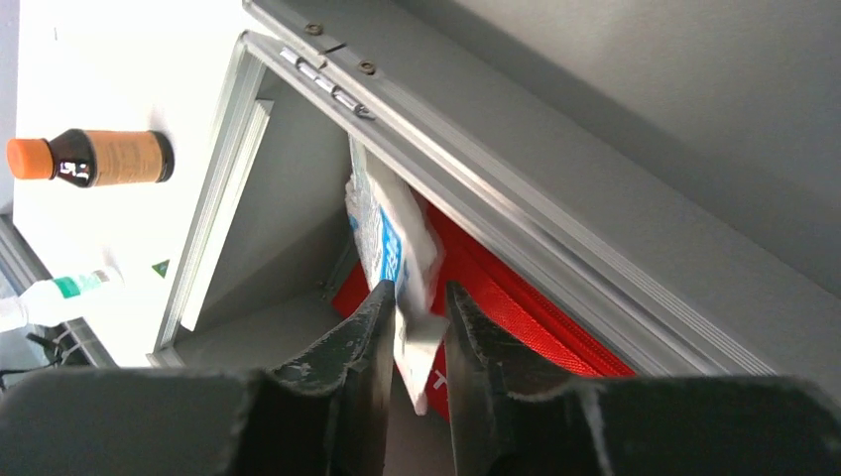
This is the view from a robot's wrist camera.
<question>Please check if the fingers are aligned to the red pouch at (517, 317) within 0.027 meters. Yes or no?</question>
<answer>no</answer>
